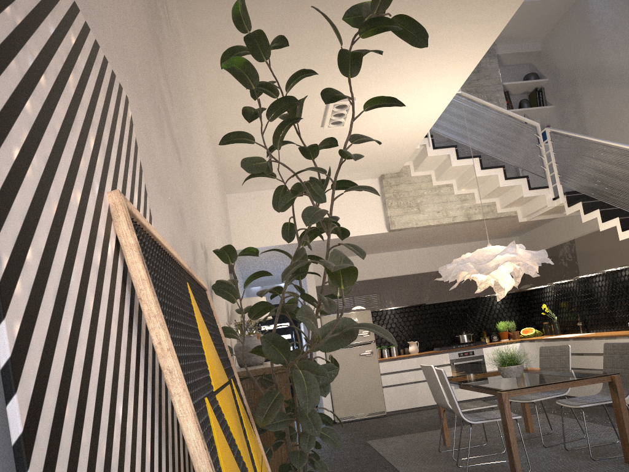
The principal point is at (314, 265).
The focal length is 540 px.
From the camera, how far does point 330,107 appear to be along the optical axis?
208 inches

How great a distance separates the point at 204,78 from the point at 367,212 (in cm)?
387

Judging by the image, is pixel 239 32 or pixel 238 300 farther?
pixel 238 300

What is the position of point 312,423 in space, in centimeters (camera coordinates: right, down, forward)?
(-1, 68, 234)

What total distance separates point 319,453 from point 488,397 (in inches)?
149

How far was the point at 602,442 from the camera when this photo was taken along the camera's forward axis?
16.7ft

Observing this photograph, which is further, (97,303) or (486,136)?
(486,136)

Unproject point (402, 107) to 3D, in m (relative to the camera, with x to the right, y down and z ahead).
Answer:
(0.91, -1.63, 5.63)

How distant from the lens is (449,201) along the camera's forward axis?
785 cm

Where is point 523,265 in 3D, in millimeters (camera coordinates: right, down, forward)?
(2068, -1, 5378)

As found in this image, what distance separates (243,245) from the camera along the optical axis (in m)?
7.68

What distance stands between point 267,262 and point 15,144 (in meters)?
8.51

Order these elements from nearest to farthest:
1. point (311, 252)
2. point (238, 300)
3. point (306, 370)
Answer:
point (306, 370) < point (238, 300) < point (311, 252)

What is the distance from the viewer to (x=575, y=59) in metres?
7.74

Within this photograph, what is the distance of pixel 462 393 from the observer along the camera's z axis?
8892 millimetres

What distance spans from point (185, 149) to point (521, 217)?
6.16 m

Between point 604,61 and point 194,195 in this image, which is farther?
point 604,61

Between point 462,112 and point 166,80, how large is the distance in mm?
5400

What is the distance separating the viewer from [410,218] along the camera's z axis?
25.5 feet

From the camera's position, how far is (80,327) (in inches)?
27.5

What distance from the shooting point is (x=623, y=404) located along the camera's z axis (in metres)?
4.32

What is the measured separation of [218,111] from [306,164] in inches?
78.9

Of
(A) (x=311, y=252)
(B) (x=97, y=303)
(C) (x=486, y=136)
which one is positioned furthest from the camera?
(A) (x=311, y=252)
